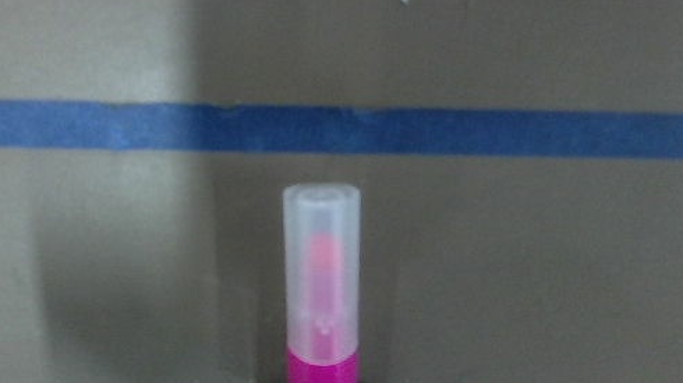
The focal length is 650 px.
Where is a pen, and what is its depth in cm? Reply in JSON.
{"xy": [319, 210], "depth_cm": 13.7}
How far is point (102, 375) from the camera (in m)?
0.151
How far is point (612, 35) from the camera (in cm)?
13.3
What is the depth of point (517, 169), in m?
0.141
